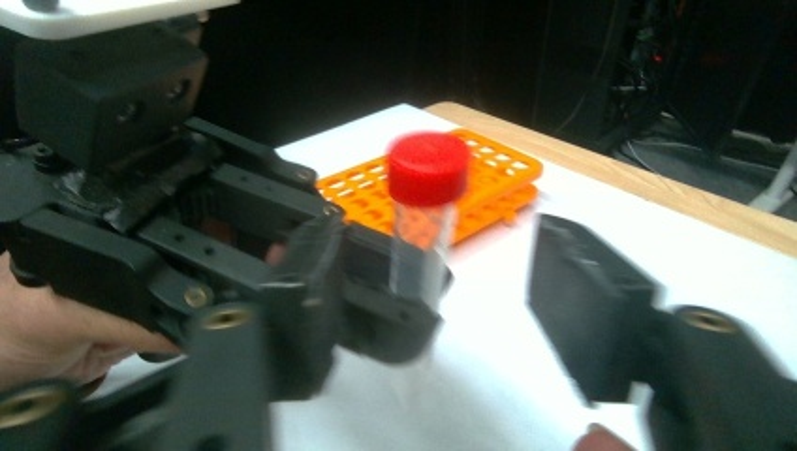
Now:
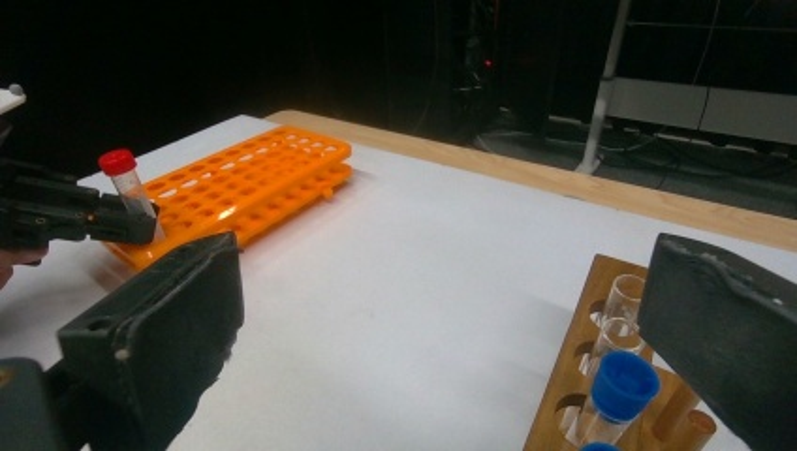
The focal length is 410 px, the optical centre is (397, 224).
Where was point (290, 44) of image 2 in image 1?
[443, 25]
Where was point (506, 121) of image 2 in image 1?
[666, 129]
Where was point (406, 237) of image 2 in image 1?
hidden
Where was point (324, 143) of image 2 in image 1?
[510, 157]
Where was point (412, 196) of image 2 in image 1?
[610, 236]
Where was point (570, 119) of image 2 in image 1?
[757, 135]
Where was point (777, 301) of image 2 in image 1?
on the gripper
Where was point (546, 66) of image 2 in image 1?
[743, 70]
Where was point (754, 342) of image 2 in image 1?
on the gripper
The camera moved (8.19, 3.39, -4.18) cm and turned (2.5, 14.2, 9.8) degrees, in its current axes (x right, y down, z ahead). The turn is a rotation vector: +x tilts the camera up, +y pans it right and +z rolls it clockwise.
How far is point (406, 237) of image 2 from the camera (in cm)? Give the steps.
In image 1: hidden, so can't triangulate
Depth ≈ 39.1 cm
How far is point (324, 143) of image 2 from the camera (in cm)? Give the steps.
In image 1: (510, 157)
Lens distortion: small
Corrected for the turn = (510, 157) rotated by (-2.5, -14.2, -9.8) degrees = (395, 168)
Disparity in x = 395 - 324 = 71 px
Pixels from centre = 395 - 397 = -2 px
Depth = (focal length × move right - pixels from centre × move ahead) / disparity = (410 × 8.19 - (-2) × (-4.18)) / 71 = (3357.9 - 8.36) / 71 = 3349.54 / 71 = 47.2 cm
